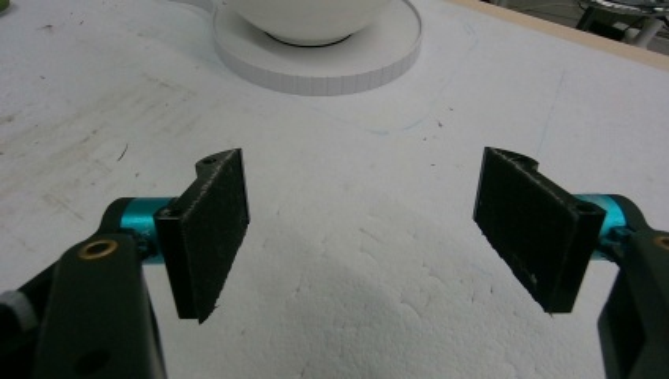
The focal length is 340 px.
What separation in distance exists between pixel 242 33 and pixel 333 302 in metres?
0.20

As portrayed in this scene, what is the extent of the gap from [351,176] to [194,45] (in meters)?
0.17

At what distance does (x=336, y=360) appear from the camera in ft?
0.45

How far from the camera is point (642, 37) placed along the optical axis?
1.41 metres

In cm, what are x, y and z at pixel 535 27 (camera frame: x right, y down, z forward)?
(18.8, -15.1, 31.5)

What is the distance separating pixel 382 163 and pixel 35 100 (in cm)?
22.4

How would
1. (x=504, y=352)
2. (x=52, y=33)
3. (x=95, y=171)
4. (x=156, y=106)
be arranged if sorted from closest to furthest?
1. (x=504, y=352)
2. (x=95, y=171)
3. (x=156, y=106)
4. (x=52, y=33)

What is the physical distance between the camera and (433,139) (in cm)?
21.4

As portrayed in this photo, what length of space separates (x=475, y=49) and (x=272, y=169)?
0.669ft

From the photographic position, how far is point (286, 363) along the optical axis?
0.13 metres

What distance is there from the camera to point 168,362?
133mm

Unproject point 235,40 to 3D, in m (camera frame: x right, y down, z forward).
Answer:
(-0.070, -0.109, 0.247)

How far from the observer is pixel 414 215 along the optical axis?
0.18m

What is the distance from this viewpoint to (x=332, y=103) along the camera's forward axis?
9.07 inches

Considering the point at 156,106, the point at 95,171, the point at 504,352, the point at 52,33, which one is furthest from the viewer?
the point at 52,33

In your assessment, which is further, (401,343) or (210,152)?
(210,152)

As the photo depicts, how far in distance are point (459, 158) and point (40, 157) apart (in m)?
0.24

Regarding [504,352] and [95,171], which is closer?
[504,352]

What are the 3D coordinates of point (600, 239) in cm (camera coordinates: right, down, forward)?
(6.4, 1.2, 8.1)

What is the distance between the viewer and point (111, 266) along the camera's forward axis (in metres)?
0.06

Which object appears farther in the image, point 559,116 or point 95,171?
point 559,116

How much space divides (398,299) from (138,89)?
0.21 m

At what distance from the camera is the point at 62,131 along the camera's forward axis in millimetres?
202
